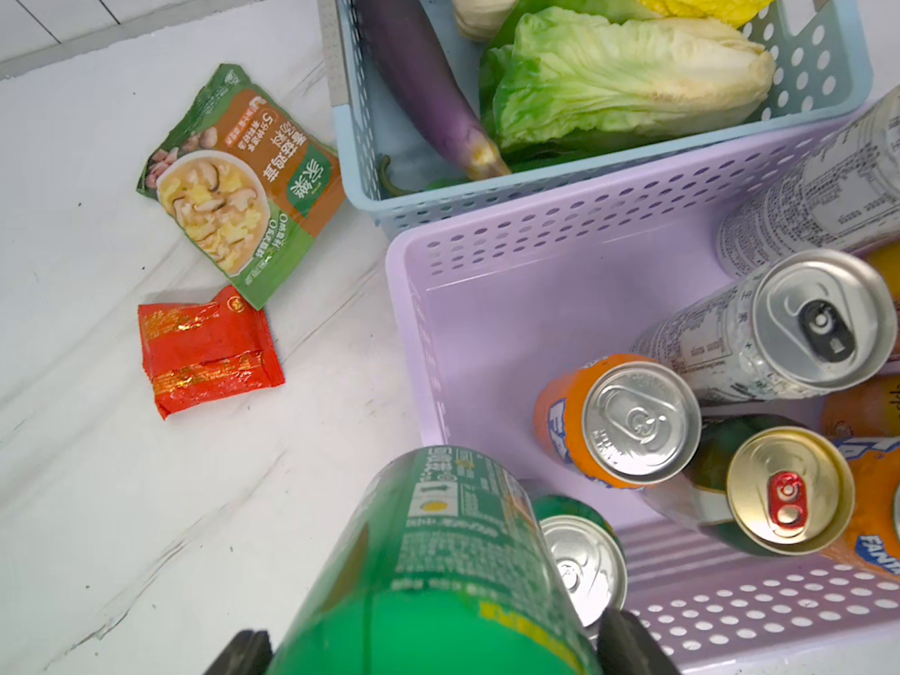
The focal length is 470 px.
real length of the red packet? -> 9.4 cm
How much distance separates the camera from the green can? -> 7.2 cm
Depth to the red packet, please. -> 33.6 cm
